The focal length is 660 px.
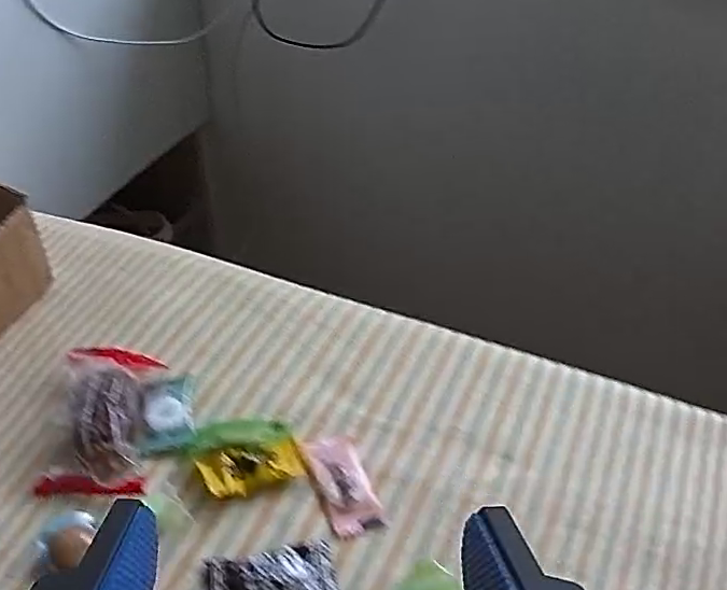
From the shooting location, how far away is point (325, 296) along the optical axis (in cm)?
37.2

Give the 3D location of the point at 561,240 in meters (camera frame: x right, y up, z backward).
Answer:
(0.221, 0.063, -0.717)

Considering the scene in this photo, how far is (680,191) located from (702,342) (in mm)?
197

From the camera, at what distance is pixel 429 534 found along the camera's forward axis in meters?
0.261

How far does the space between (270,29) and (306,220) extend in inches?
10.01

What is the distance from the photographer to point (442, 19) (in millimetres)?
629

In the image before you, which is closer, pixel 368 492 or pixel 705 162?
pixel 368 492

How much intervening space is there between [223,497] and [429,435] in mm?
98

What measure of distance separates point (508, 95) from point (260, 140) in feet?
1.054

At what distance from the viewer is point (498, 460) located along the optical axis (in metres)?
0.290

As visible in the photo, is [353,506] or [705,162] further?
[705,162]

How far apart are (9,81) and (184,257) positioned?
0.966 feet

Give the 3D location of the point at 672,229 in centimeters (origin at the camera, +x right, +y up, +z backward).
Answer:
(32.8, 7.3, -65.0)

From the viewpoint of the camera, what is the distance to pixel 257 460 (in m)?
0.279

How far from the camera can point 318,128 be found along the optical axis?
0.763m

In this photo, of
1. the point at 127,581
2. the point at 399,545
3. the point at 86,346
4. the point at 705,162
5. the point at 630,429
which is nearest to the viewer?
the point at 127,581

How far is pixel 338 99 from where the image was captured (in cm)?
73.0

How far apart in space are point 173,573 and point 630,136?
0.575m

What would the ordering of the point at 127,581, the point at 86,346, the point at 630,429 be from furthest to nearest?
the point at 86,346
the point at 630,429
the point at 127,581

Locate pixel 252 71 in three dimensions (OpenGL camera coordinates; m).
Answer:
(-0.127, 0.268, -0.752)

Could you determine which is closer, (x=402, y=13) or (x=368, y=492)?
(x=368, y=492)

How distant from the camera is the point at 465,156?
708mm

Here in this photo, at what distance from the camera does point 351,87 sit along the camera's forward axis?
0.715 m
